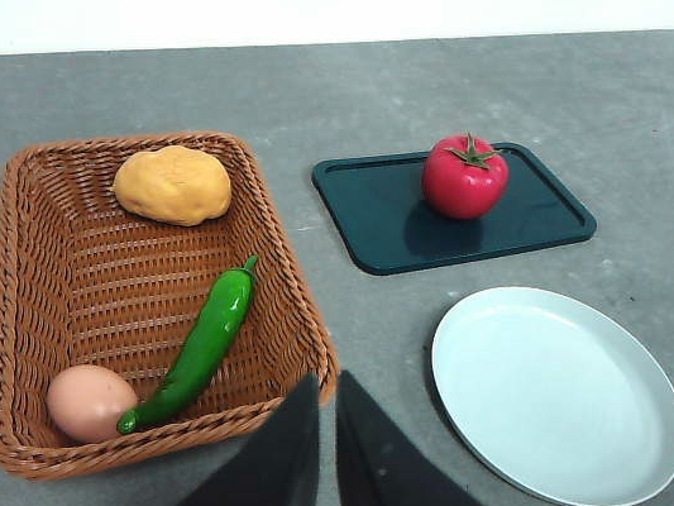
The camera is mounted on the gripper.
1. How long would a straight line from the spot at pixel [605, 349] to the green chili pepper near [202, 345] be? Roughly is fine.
0.32 metres
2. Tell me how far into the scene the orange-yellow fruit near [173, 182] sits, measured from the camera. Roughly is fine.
0.46 metres
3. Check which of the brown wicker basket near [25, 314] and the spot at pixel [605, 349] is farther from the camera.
the spot at pixel [605, 349]
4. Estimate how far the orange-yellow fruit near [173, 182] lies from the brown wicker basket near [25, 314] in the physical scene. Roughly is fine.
0.15 metres
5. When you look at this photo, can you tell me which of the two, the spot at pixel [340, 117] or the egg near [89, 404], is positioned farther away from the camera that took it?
the spot at pixel [340, 117]
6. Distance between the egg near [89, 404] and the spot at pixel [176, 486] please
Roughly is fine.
0.07 metres
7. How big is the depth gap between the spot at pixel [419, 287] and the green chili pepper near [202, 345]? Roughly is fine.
0.12 metres
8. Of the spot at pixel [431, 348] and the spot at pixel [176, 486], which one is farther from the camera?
the spot at pixel [431, 348]
